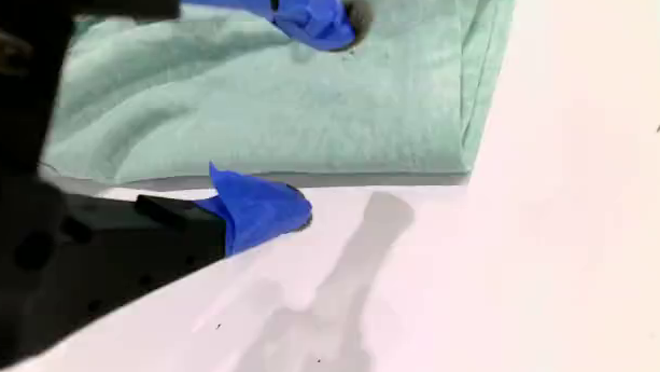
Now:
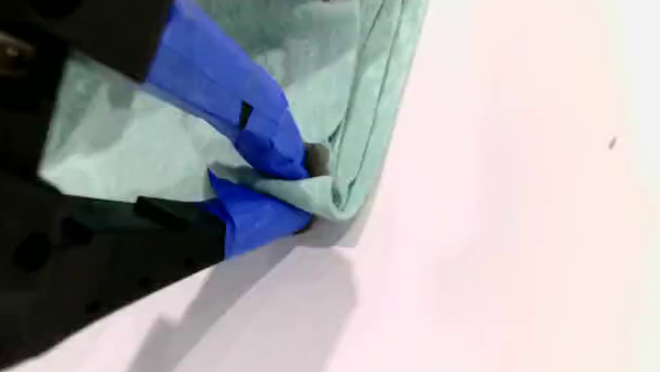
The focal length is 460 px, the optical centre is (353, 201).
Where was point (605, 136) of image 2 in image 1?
[649, 129]
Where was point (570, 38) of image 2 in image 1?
[623, 67]
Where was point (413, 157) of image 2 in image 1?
[503, 140]
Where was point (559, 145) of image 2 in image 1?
[617, 133]
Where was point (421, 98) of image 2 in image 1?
[510, 100]
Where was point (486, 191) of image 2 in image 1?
[561, 163]
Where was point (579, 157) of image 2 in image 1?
[631, 142]
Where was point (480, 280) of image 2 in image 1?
[556, 223]
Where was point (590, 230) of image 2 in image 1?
[640, 188]
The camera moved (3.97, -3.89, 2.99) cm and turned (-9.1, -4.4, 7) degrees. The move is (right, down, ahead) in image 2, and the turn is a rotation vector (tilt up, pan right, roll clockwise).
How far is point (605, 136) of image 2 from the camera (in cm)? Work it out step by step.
Match in image 1: (649, 129)
Lens distortion: too large to triangulate
Depth ≈ 8.9 cm
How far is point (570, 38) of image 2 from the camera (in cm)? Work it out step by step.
Match in image 1: (623, 67)
Lens distortion: too large to triangulate
Depth ≈ 9.6 cm
